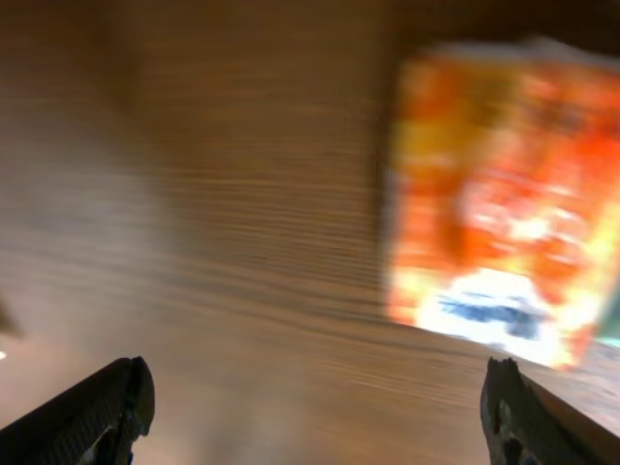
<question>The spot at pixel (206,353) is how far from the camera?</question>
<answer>Approximately 21.7 centimeters.</answer>
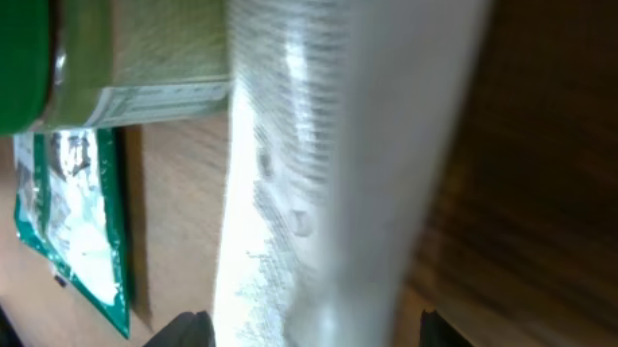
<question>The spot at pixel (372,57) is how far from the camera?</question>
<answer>Approximately 6.3 centimeters.</answer>
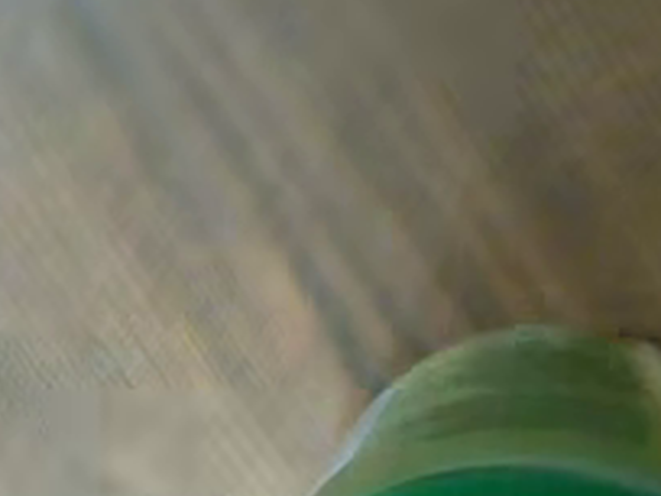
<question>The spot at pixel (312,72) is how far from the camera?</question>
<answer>Approximately 15.5 centimeters.</answer>
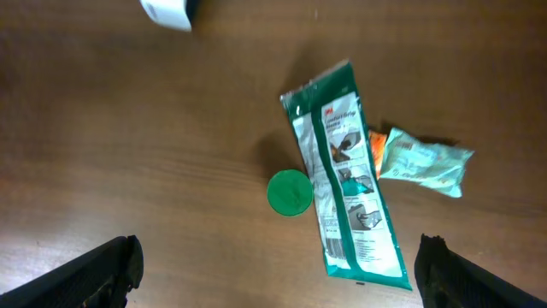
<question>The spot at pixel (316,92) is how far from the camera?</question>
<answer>Approximately 41.4 centimeters.</answer>
